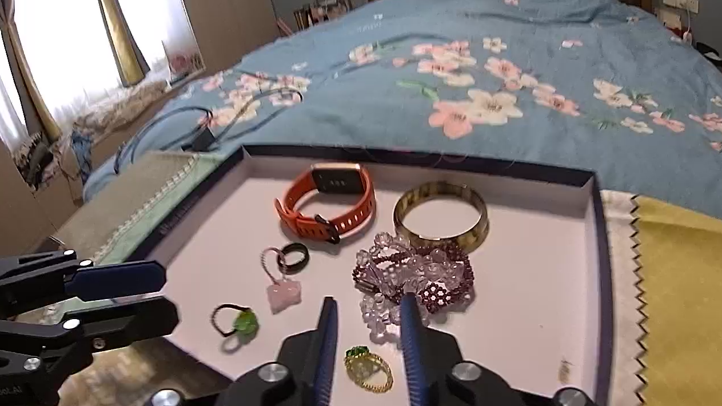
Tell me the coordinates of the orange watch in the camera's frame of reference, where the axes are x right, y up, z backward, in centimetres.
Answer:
(-3.2, 3.3, -26.6)
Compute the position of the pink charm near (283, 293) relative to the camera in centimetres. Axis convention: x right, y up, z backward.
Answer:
(-4.9, -4.3, -20.2)
